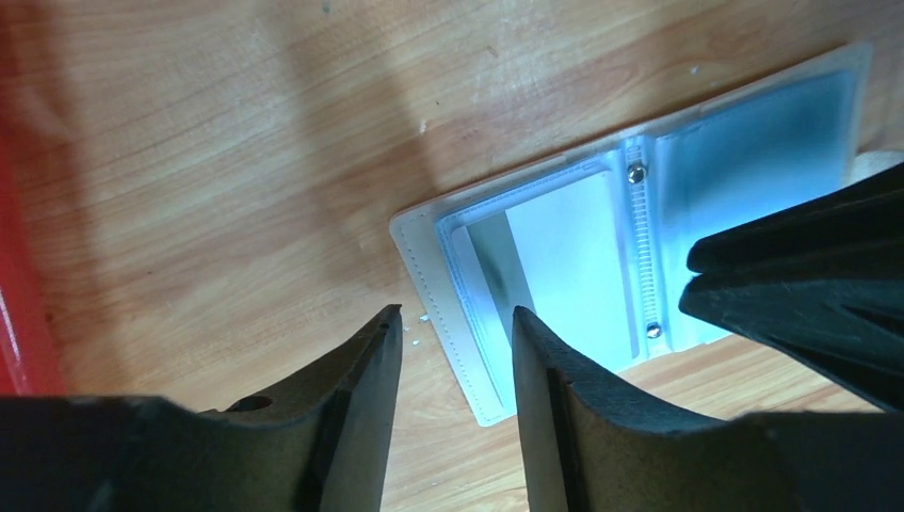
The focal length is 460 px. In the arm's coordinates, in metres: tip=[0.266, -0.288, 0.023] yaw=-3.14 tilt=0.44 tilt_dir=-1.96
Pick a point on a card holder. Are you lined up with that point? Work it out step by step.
Card holder: at (563, 240)
Spot straight below the gripper: (448, 290)
Offset right in the picture ≈ 0.039 m
Offset up in the picture ≈ 0.017 m
Picture right, in the arm's axes = (cos(yaw), sin(yaw)) = (cos(-3.14), sin(-3.14)) = (-1.000, -0.002)
Picture up, in the arm's axes = (-sin(yaw), cos(yaw)) = (0.002, -1.000)
Move = offset right · picture right + offset up · picture up = 0.039 · (-1.000, -0.002) + 0.017 · (0.002, -1.000) = (-0.039, -0.017) m
Goal = tip + move = (0.266, -0.288) + (-0.039, -0.017) = (0.227, -0.305) m
Length of the move = √((-0.039)² + (-0.017)²) = 0.043 m
Lined up (within 0.02 m)? 0.043 ≥ 0.02, so no
